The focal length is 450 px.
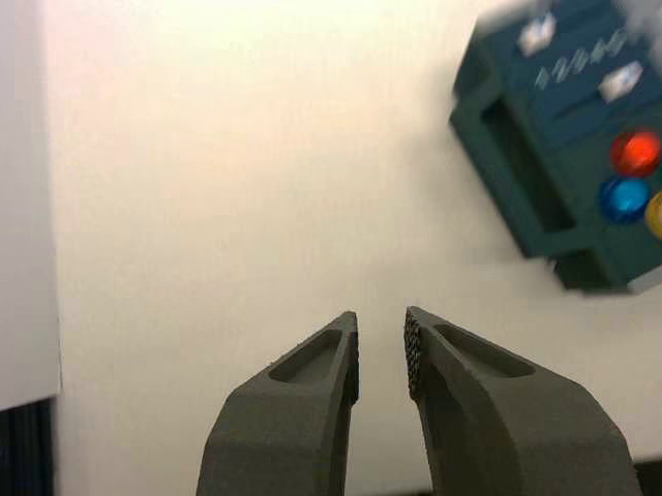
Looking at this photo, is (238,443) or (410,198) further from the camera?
(410,198)

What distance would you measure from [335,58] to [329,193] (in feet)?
0.400

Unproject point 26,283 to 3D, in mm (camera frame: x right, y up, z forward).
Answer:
(-248, -29, 375)

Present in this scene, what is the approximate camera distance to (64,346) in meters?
0.398

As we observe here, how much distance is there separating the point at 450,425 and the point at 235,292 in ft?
0.989

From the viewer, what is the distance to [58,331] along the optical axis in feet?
1.318

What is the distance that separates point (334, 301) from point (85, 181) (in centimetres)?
24.7

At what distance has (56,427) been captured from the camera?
392 mm

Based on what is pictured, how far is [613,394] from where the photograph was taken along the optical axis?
0.354m

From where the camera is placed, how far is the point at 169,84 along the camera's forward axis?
0.408 meters

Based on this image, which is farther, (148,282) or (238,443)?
(148,282)

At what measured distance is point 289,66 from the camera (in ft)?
1.311

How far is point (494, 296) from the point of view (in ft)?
1.211

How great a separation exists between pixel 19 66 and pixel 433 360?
453mm

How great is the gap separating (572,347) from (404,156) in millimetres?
213

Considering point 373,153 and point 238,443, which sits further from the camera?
point 373,153

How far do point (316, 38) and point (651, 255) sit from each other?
1.039 feet

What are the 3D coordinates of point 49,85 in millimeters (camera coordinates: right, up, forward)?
(-256, 149, 419)

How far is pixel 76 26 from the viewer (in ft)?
1.378

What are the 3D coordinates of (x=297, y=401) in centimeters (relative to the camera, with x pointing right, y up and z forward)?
(-0.6, -2.7, 8.0)

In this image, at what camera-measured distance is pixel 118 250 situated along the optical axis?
0.400 meters
